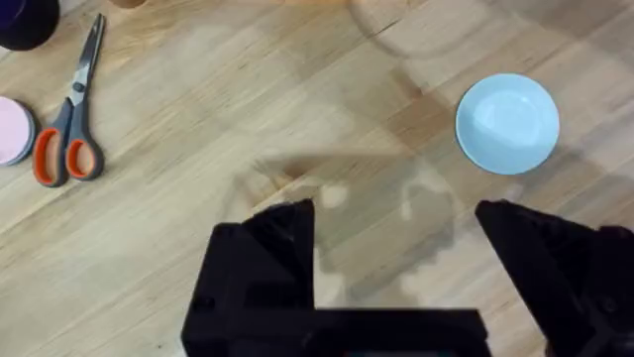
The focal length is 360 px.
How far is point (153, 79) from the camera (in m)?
0.429
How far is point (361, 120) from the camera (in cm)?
42.0
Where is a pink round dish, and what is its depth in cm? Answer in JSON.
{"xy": [15, 129], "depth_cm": 41.8}
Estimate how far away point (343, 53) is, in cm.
42.4
